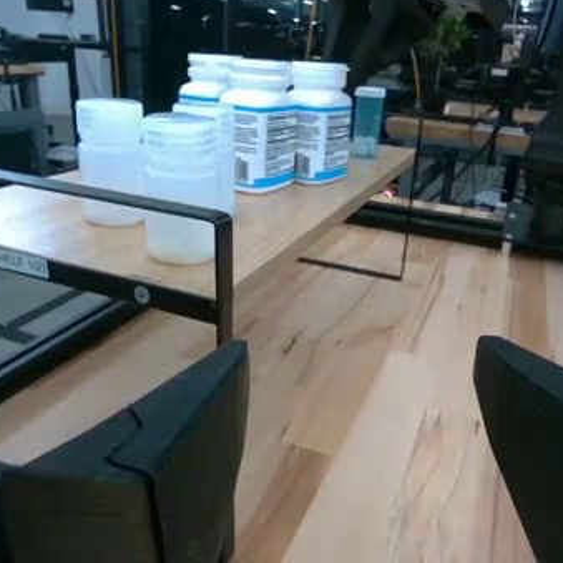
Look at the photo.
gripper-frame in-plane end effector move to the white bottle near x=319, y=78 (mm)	6 to the left, 53 up
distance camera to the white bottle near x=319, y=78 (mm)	369
